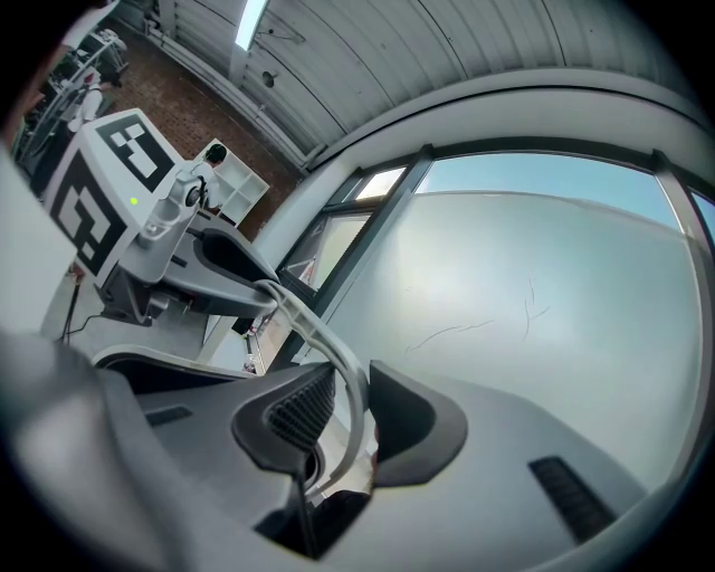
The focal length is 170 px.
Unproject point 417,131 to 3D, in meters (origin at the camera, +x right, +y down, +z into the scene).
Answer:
(0.511, -1.217, 1.070)

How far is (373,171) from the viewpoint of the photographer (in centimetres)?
173.7

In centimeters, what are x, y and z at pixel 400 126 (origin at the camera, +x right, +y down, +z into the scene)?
(38.6, -129.4, 111.0)

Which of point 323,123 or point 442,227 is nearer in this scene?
point 442,227

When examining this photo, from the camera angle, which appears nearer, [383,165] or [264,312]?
[264,312]

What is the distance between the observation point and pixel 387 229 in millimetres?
1013

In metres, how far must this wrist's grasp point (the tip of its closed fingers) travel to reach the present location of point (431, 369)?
0.527

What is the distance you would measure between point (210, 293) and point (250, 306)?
35 millimetres

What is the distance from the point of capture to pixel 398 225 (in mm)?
990

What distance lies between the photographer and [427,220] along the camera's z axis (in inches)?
33.82

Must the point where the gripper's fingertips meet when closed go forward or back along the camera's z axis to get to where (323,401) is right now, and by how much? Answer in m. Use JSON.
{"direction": "back", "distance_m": 0.023}

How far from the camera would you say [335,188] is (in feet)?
5.847

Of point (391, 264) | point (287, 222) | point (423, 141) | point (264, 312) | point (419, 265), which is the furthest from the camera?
point (287, 222)

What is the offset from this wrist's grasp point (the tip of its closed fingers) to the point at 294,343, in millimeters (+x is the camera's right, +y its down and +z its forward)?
(-315, 288, 733)

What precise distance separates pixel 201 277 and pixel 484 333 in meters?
0.654

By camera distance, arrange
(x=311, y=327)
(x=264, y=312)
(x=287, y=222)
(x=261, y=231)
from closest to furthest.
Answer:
(x=311, y=327)
(x=264, y=312)
(x=287, y=222)
(x=261, y=231)

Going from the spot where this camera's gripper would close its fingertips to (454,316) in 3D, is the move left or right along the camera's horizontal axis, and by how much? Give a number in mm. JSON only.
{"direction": "right", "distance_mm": 357}

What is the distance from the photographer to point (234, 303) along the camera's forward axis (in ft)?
0.371

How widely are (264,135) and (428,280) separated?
3.056 meters

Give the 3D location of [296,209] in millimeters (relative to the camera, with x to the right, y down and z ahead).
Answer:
(-594, -717, 1600)

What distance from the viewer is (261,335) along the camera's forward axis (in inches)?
53.50

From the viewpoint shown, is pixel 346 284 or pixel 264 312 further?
pixel 346 284

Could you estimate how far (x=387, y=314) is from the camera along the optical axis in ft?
2.359

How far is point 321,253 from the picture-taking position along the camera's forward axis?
1.589 meters

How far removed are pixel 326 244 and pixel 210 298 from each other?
1539 millimetres

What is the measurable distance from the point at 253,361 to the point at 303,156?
8.625ft

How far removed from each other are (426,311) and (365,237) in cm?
53.5
